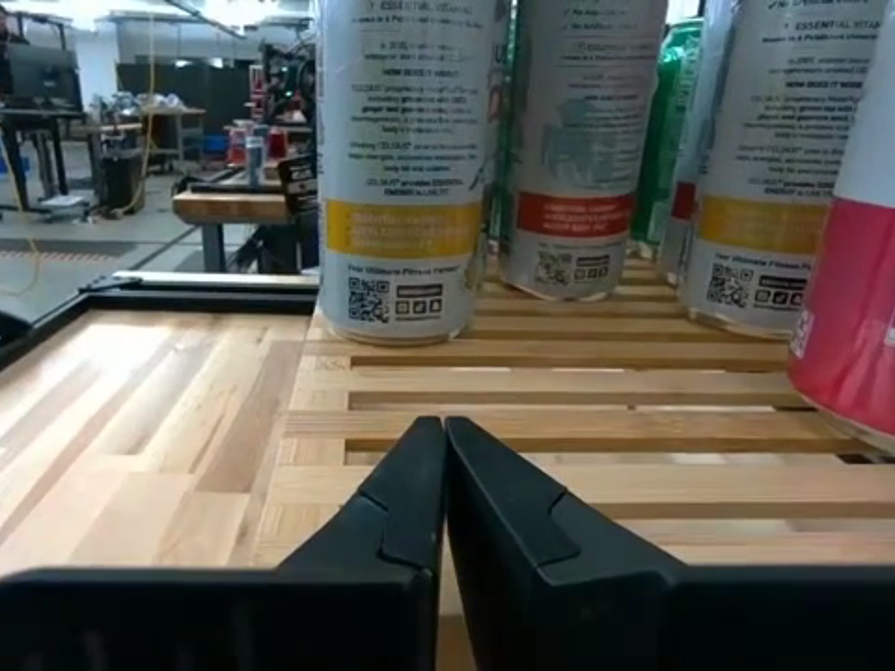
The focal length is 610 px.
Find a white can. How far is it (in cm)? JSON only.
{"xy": [407, 47], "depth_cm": 17.4}
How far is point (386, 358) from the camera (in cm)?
19.9
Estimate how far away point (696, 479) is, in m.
0.14
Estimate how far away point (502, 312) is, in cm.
25.0
